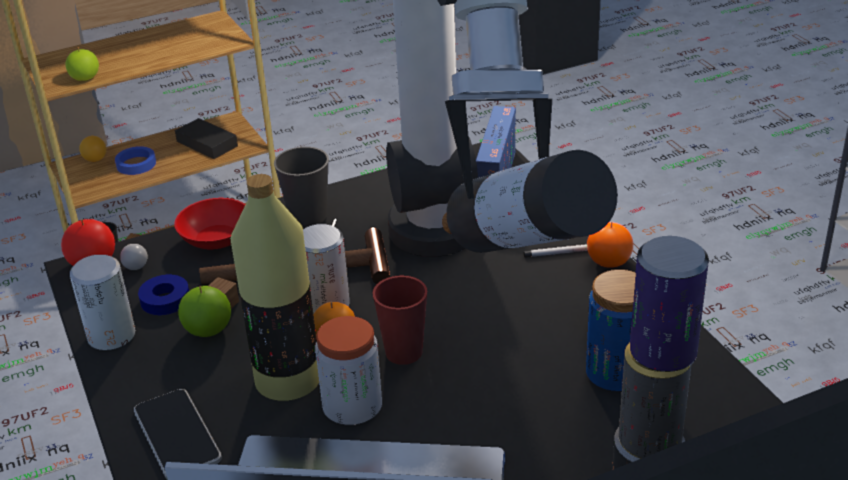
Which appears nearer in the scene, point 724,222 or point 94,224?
point 94,224

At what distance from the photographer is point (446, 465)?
1392mm

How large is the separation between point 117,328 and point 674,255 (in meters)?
0.833

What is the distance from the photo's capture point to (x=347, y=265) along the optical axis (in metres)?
1.731

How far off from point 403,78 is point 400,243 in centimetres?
26.7

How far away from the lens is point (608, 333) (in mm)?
1444

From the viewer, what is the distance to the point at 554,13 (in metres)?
3.805

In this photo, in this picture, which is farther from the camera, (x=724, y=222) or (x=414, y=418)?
(x=724, y=222)

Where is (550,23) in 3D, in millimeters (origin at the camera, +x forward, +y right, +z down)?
(3819, 415, -710)

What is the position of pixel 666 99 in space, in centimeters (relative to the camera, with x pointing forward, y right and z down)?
(374.9, 78.1, -45.2)

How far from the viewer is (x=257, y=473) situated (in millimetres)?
1133

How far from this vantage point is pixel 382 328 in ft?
5.032

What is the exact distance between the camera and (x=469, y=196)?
1.292m

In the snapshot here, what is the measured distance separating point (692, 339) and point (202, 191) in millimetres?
2483

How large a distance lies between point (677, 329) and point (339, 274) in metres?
0.627

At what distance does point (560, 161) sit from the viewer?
116.5cm

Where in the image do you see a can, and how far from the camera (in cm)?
[326,265], 159.1 cm

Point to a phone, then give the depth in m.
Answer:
[176, 430], 1.465 m
